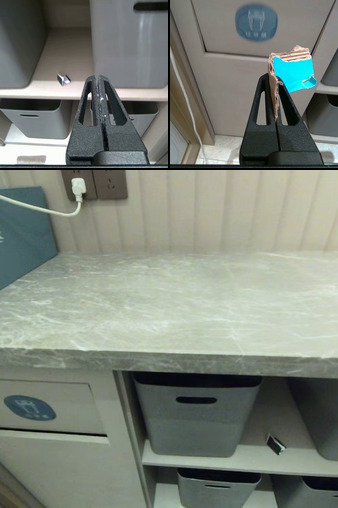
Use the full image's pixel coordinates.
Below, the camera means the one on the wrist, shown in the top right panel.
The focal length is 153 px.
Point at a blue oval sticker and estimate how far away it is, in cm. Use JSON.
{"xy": [256, 22], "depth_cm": 35.6}
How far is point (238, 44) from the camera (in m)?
0.412
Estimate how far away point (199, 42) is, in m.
0.401
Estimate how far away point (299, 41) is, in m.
0.389
